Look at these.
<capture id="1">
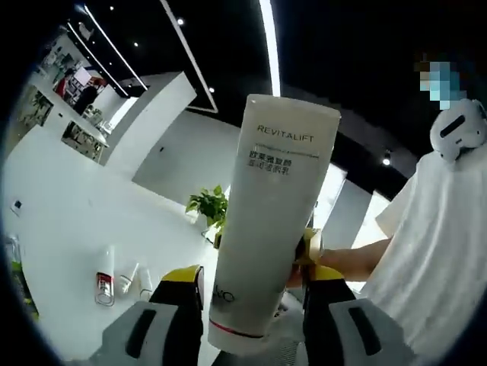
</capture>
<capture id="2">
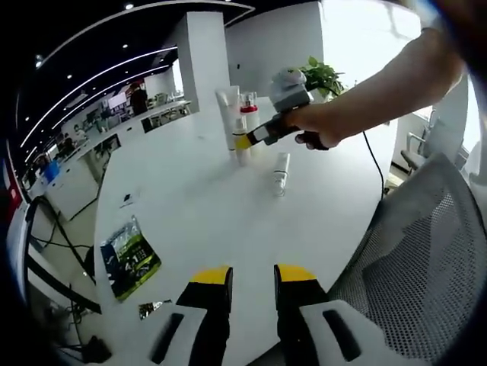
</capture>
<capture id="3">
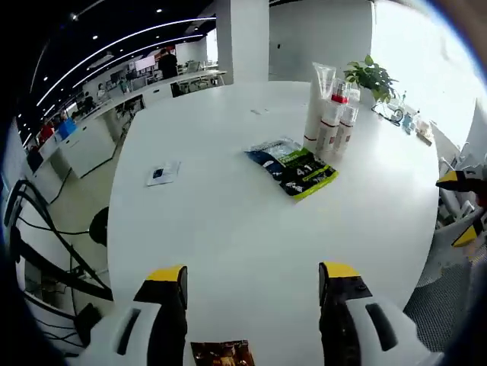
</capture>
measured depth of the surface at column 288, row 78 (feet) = 8.4
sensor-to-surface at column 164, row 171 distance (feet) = 0.9
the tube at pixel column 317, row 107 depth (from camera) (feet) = 0.8
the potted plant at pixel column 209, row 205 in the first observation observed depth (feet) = 3.8
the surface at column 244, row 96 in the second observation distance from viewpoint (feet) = 1.1
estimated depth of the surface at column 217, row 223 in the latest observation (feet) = 0.7
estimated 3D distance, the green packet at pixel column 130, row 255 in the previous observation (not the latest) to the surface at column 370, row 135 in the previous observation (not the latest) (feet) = 2.9
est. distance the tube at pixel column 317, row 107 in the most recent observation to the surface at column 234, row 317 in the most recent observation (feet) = 1.1
